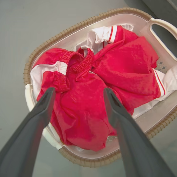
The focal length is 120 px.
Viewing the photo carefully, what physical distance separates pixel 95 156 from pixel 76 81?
13.9 cm

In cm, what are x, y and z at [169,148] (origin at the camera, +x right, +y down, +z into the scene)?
(23.5, 17.6, 36.8)

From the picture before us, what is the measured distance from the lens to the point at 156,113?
25.3 centimetres

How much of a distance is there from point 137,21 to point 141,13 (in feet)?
0.058

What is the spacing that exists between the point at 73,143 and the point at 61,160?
16.0 cm

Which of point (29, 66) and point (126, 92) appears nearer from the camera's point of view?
point (29, 66)

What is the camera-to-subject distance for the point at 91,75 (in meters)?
0.246

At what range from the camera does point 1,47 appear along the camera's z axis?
356 mm

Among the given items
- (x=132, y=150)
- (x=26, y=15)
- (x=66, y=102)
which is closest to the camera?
(x=132, y=150)

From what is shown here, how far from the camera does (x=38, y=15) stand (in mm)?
397

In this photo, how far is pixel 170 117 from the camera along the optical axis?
0.709ft

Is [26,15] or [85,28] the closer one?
[85,28]

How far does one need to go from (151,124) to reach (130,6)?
442mm

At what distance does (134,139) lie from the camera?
2.67 inches

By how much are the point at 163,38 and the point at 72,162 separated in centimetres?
48.1

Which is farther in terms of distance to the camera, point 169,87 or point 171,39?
point 171,39

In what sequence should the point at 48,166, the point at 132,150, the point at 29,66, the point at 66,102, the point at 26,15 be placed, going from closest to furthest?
the point at 132,150 < the point at 29,66 < the point at 66,102 < the point at 48,166 < the point at 26,15

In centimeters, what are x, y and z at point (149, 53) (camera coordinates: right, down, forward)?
(11.8, -6.8, 24.0)

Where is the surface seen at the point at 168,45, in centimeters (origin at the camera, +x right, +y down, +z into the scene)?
(27.6, -14.9, 43.0)

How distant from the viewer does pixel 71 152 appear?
192mm

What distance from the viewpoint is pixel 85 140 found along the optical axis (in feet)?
0.664

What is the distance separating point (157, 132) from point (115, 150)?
74mm

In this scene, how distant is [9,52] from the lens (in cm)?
35.6
